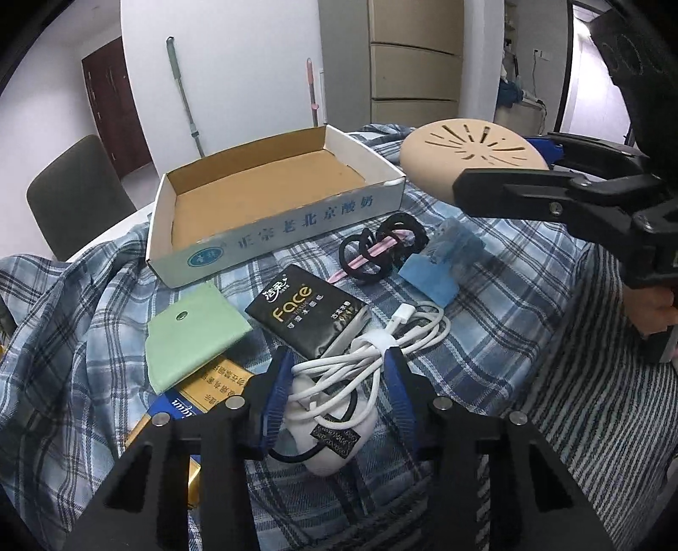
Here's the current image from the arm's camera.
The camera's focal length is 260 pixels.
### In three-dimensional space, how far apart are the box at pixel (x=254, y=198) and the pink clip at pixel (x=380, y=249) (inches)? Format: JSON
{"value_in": 6.6}

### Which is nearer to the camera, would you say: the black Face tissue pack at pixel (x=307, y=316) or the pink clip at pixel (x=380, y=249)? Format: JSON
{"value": "black Face tissue pack"}

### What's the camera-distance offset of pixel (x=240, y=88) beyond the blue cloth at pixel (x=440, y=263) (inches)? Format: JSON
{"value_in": 29.4}

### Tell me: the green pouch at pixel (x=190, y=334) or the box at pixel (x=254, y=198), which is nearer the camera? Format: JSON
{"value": "green pouch"}

